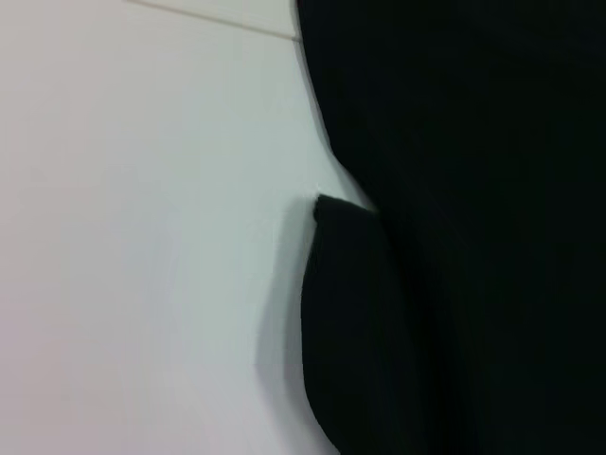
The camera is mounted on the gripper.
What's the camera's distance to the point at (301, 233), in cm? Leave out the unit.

25.6

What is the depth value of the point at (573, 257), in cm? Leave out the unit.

30.2

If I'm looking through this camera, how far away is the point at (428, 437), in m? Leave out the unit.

0.229

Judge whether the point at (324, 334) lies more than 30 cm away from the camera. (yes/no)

no

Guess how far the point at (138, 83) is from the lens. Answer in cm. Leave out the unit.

27.3

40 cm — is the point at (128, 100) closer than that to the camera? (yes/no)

yes

